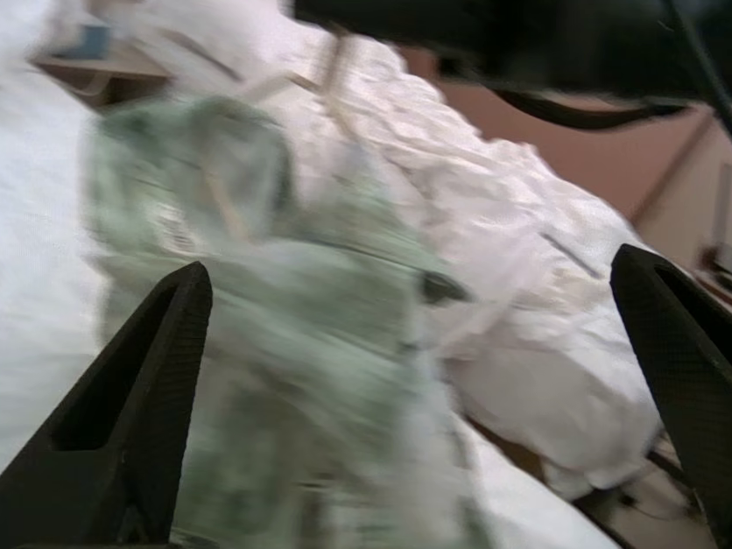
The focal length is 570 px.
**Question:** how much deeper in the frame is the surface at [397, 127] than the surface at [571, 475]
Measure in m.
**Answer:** 0.243

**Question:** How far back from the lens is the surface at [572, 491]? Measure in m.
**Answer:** 1.177

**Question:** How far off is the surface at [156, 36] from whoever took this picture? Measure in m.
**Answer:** 1.677

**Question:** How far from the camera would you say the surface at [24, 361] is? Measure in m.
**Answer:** 0.535

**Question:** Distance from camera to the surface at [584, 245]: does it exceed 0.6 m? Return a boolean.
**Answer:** True

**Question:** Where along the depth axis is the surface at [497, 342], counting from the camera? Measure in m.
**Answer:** 1.158

